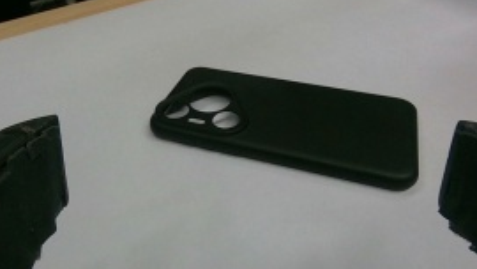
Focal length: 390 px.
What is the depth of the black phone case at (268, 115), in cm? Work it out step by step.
Physical size ≈ 15.8 cm
Opposite edges: (170, 94), (415, 148)
Size in the image = √((415 - 170)² + (148 - 94)²) = 251 px
Depth = focal length · physical size / size in the image = 390 · 15.8 / 251 = 24.5 cm
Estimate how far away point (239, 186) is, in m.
0.217
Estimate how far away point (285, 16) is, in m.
0.381
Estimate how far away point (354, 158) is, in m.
0.217
